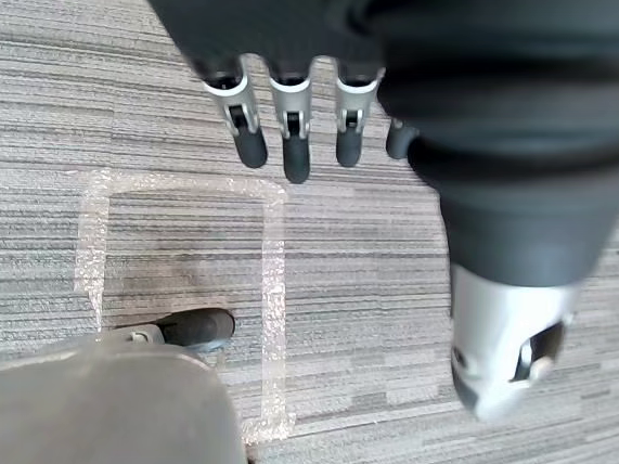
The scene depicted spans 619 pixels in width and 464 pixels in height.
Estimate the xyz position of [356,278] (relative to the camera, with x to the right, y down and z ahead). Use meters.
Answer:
(0.089, 0.086, 0.605)

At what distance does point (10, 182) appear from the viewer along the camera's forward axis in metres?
0.513

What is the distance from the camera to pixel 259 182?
0.591m

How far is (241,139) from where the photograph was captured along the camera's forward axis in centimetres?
14.9

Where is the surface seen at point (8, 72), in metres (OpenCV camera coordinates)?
(-0.465, -0.248, 0.530)

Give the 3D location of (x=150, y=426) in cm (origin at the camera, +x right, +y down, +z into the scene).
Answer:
(-8.2, 10.0, 17.4)

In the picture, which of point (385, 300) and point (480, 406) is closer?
point (480, 406)

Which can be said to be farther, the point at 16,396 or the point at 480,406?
the point at 16,396

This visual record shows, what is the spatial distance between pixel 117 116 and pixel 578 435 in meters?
1.103

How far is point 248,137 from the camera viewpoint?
14.8 centimetres

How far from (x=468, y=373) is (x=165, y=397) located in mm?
179

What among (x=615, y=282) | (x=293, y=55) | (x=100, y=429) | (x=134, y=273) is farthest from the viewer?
(x=615, y=282)

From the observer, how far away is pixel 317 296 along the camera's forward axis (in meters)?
0.585

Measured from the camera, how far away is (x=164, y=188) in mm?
555

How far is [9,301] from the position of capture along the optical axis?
0.494 meters

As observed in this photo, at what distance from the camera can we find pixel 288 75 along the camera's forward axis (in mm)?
97

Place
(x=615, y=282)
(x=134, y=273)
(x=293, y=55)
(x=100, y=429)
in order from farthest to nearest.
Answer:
(x=615, y=282)
(x=134, y=273)
(x=100, y=429)
(x=293, y=55)

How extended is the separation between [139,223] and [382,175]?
0.444 meters

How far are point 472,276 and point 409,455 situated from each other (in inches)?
26.64

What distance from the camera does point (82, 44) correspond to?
0.559 metres

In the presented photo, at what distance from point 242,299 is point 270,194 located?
0.190 m

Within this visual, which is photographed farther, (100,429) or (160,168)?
(160,168)

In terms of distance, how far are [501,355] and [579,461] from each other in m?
0.926
